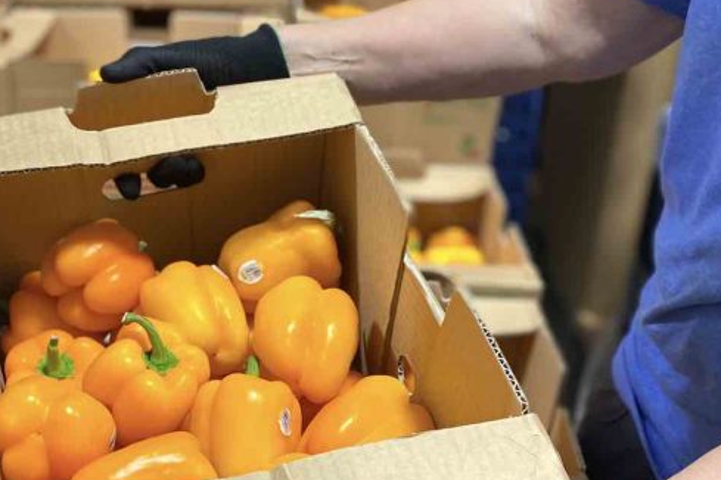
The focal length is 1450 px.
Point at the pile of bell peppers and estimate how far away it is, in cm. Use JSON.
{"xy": [186, 373], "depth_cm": 96.4}
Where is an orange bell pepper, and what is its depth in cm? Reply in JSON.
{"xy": [142, 470], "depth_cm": 89.4}
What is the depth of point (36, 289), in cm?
104.8
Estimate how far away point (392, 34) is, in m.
1.103
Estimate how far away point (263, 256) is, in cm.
102.4
